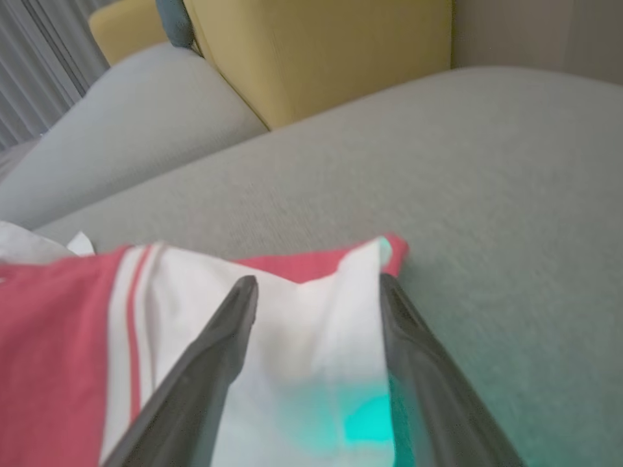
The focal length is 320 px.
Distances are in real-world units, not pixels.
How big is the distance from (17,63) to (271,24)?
360.5 cm

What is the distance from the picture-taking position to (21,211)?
495 millimetres

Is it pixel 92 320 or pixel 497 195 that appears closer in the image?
pixel 92 320

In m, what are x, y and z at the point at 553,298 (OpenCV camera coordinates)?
(0.102, 0.027, 0.131)

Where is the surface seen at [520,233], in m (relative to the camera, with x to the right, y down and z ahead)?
(0.105, 0.000, 0.160)

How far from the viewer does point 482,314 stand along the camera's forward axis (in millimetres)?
132

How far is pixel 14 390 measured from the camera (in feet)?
0.39

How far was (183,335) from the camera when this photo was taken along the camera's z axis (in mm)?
126

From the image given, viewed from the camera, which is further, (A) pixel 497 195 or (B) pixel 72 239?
(B) pixel 72 239

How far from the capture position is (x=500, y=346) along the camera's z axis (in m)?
0.12

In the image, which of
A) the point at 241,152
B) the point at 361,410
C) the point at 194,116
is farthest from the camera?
the point at 194,116

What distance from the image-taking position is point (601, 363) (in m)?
0.11

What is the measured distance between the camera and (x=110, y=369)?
12.1 cm

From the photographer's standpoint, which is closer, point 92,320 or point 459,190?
point 92,320

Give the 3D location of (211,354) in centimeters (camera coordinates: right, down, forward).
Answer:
(-2.5, 3.0, 7.6)

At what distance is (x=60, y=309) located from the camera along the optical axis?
0.14 m

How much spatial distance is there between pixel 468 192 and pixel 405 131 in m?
0.10

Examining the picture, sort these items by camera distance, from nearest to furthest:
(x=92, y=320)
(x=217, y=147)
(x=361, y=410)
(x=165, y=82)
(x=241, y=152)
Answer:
(x=361, y=410) → (x=92, y=320) → (x=241, y=152) → (x=217, y=147) → (x=165, y=82)

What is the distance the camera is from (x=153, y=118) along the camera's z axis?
624 mm

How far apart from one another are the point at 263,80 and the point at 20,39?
351.2cm

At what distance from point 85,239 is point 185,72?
89.5 centimetres

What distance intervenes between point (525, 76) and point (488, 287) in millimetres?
310

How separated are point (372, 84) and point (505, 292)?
0.45 m
